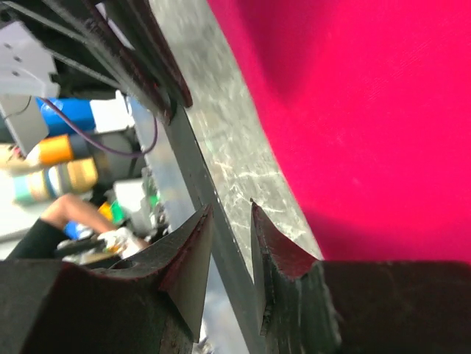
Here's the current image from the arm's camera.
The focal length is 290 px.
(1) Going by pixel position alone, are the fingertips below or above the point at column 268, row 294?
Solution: Above.
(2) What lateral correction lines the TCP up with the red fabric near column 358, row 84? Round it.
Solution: Right by 6 centimetres.
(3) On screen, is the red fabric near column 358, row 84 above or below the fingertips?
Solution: Above.
